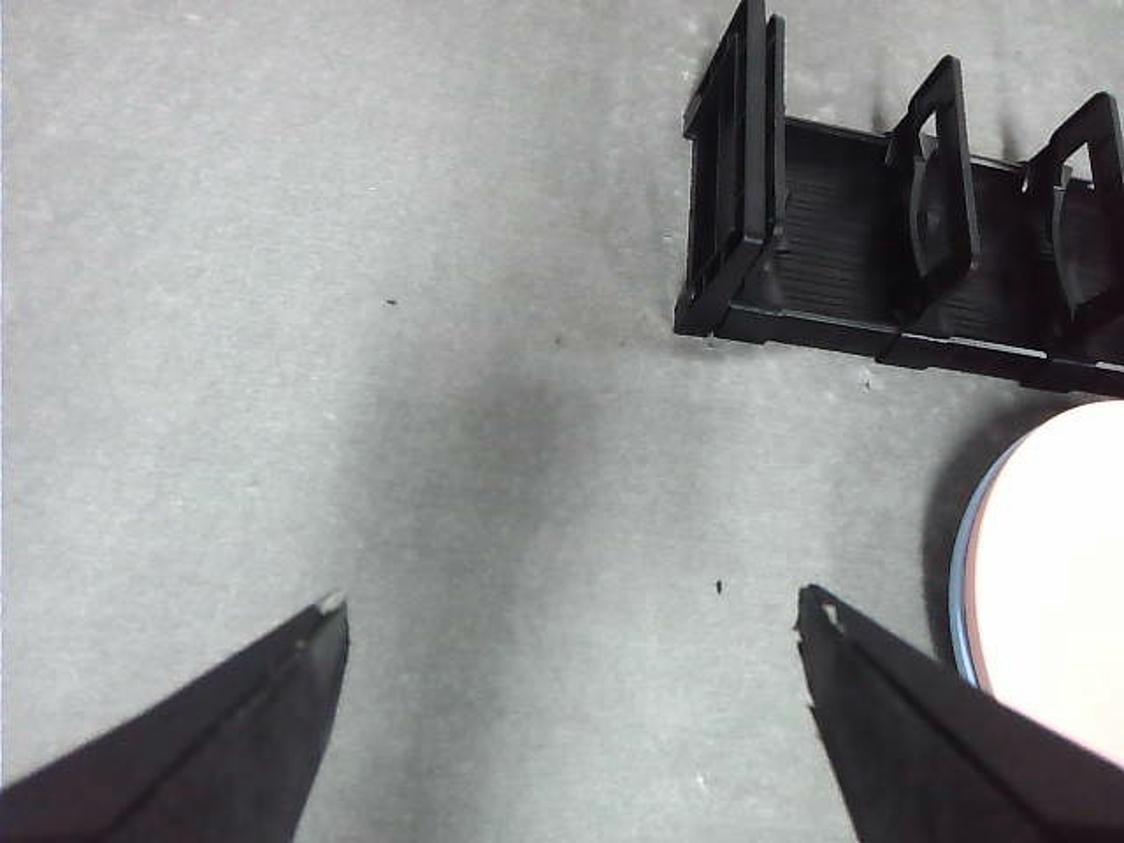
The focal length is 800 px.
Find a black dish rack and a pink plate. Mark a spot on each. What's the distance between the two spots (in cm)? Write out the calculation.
Black dish rack: at (877, 227), depth ≈ 39.7 cm
Pink plate: at (1052, 564), depth ≈ 36.2 cm
Offset across the image ≈ 17.4 cm
Depth offset = 39.7 - 36.2 = 3.5 cm
Distance = √(offset across the image² + depth offset²) = √(17.4² + 3.5²) = 17.7 cm
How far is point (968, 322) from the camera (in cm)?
38.3
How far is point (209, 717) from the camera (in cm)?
8.7
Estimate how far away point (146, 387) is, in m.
0.31
